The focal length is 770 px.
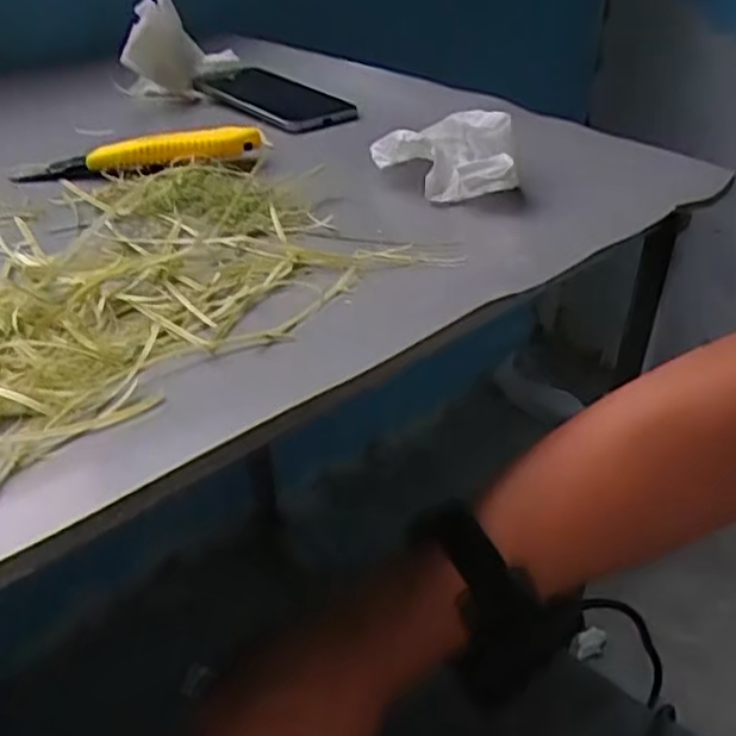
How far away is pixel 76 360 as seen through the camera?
1.137ft

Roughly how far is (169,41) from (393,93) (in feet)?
0.68

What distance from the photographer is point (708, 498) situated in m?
0.34

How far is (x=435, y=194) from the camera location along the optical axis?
0.51 m

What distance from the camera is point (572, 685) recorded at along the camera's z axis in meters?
0.51

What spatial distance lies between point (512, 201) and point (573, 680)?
31.7 cm

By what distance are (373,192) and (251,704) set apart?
328 mm

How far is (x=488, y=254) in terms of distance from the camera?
1.397ft

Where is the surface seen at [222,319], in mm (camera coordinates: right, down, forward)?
(-72, -24, 383)

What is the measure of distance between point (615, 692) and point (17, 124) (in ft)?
2.35

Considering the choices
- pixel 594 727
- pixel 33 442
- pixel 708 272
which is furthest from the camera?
pixel 708 272

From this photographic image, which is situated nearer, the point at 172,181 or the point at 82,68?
the point at 172,181

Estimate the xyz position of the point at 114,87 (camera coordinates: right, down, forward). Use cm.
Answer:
(-23.2, -25.7, 70.9)

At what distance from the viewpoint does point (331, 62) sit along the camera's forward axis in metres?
0.77

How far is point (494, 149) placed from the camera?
1.675ft

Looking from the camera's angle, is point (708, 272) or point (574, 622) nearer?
point (574, 622)

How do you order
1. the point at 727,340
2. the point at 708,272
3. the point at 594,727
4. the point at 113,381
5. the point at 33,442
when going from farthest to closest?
the point at 708,272, the point at 594,727, the point at 727,340, the point at 113,381, the point at 33,442

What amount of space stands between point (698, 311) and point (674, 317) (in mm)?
50

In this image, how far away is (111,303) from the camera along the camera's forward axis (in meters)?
0.39

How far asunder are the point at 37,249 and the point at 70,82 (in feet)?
1.13

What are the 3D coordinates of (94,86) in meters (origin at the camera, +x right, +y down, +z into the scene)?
(-0.253, -0.260, 0.716)

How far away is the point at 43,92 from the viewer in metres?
0.73

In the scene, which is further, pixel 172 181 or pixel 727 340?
pixel 172 181
